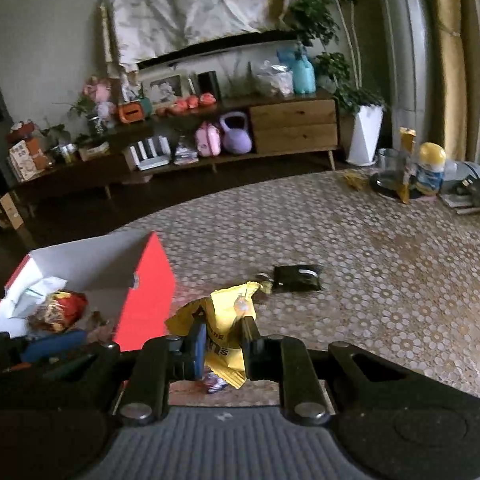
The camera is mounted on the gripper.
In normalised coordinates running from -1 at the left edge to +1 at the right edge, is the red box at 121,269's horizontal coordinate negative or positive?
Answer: negative
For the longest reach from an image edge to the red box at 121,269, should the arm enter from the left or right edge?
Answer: right
